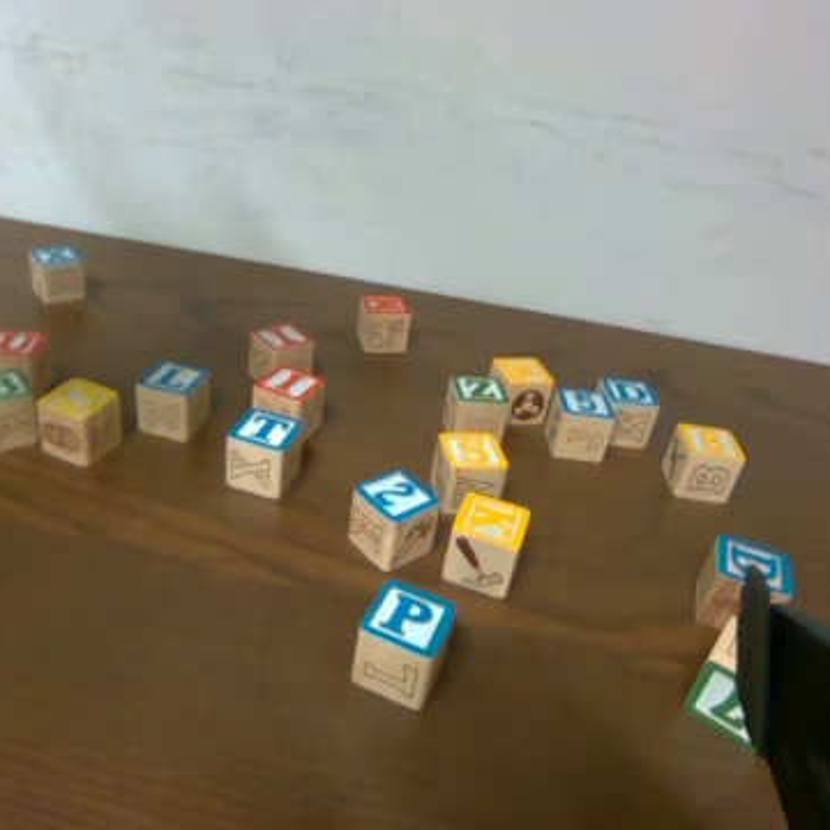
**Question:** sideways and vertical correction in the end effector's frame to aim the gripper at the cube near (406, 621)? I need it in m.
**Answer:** 0.017 m right, then 0.113 m down

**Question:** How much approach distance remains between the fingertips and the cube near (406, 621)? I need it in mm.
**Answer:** 147 mm

